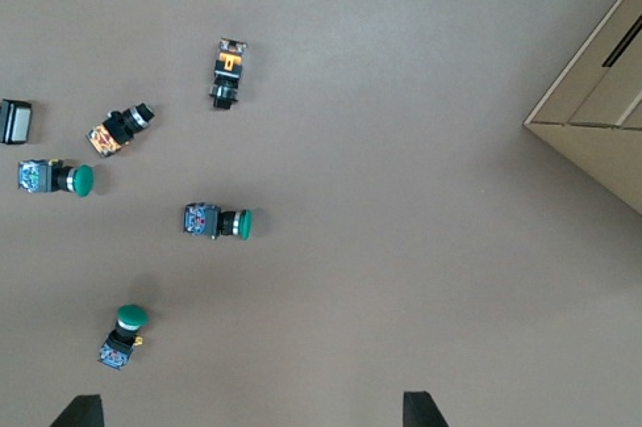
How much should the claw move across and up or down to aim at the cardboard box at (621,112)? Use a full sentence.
The horizontal and vertical correction to target the cardboard box at (621,112) is 12.3 inches to the right and 4.7 inches up.
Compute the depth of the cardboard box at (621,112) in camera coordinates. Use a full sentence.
The depth at the cardboard box at (621,112) is 17.7 inches.
